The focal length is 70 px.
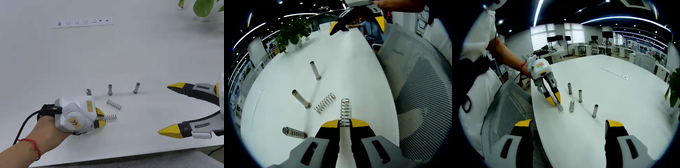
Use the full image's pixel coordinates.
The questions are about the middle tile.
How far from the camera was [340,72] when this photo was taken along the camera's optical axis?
0.221m

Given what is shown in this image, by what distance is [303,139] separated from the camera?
0.351 ft

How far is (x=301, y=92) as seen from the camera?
18.7 centimetres

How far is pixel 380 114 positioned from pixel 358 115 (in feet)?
0.154

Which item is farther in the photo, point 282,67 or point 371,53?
point 282,67

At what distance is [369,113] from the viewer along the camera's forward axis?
13.5 centimetres

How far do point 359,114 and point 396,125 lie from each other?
86mm

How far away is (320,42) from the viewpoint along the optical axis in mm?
494

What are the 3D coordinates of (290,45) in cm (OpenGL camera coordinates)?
(-42.9, 32.7, -43.2)

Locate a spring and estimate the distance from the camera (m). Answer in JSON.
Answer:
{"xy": [345, 109], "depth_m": 0.146}

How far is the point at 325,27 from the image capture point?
3.505 ft

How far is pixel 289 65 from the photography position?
0.317 m

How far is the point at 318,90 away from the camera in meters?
0.187

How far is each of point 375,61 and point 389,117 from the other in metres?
0.203

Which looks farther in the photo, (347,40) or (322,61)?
(347,40)

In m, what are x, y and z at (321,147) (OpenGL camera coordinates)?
(-0.018, -0.052, -0.044)

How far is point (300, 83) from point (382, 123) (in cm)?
25.0

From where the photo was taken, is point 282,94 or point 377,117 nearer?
point 377,117
